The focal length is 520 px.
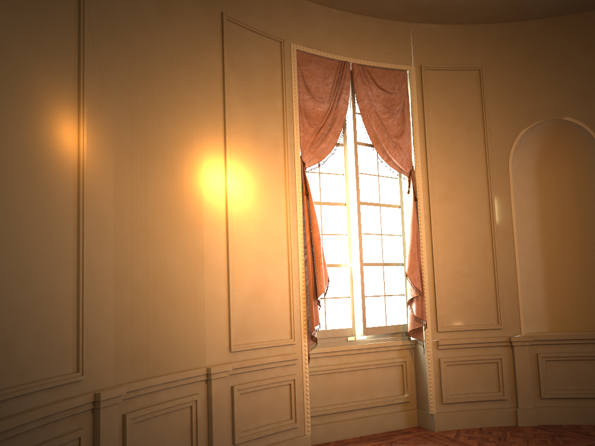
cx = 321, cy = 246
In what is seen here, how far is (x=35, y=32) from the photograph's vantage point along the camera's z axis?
2.69m

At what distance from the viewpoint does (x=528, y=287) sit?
18.6 ft

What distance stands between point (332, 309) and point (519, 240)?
2236mm

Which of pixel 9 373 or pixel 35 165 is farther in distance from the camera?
pixel 35 165

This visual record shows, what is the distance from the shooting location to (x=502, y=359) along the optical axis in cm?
524

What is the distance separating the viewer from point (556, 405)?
5199mm

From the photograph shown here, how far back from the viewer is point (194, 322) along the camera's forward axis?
3.80 metres

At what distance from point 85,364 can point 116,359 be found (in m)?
0.28

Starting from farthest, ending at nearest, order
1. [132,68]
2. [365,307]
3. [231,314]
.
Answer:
1. [365,307]
2. [231,314]
3. [132,68]

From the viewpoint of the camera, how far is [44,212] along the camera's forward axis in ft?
8.79

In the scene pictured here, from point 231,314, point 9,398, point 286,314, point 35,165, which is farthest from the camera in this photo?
point 286,314

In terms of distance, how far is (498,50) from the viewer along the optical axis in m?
5.58

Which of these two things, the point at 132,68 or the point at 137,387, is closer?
the point at 137,387

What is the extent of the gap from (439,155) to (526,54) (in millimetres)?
1474

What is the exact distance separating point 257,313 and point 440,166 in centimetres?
254

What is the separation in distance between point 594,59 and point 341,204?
3.06 meters

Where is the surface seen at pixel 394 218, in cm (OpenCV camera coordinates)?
(77, -31, 547)

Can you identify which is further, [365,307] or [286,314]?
[365,307]

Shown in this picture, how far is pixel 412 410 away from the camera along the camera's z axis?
5.31 m

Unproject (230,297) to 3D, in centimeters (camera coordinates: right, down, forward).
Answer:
(-72, 40, 408)

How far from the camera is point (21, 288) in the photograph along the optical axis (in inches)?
97.9

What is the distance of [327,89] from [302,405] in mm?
3008

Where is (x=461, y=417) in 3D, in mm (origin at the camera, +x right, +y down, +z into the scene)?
(1396, 1704, 5147)
